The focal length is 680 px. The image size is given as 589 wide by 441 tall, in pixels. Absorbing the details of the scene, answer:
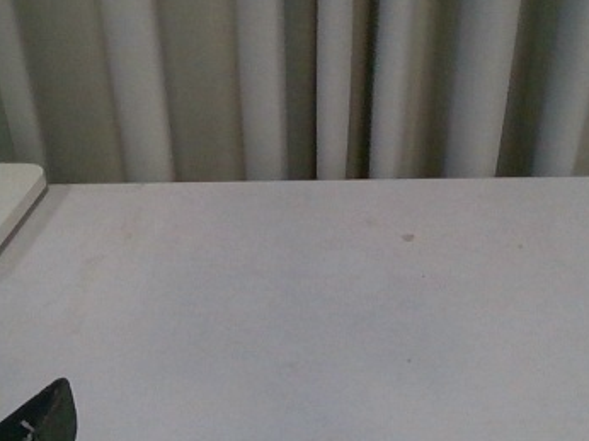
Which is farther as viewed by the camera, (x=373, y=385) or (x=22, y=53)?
(x=22, y=53)

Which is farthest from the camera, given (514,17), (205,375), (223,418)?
(514,17)

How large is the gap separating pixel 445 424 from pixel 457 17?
1.088ft

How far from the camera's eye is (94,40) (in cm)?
55.0

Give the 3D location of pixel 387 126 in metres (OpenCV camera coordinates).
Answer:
(0.074, -0.074, 0.545)

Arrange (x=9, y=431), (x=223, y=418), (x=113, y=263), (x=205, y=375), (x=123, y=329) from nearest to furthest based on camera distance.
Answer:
(x=9, y=431)
(x=223, y=418)
(x=205, y=375)
(x=123, y=329)
(x=113, y=263)

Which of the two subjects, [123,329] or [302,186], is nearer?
[123,329]

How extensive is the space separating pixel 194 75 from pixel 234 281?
8.33 inches

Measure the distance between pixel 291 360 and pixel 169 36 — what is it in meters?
0.31

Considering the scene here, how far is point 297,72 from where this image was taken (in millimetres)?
553

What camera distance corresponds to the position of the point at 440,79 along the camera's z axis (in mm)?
555

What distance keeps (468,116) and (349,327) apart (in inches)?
9.56

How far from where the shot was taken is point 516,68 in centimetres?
55.5

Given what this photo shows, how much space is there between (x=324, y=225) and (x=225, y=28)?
0.598ft

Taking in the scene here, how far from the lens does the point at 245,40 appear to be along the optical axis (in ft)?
1.75

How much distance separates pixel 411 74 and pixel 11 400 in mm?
369

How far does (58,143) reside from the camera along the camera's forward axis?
591 mm

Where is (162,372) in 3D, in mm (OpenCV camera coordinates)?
(-70, 80, 354)

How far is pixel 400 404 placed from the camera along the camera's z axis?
0.33m

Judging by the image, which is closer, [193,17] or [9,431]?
[9,431]

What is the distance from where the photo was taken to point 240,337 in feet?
1.24

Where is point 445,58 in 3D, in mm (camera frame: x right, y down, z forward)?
(120, -129, 546)

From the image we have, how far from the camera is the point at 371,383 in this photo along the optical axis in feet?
1.13
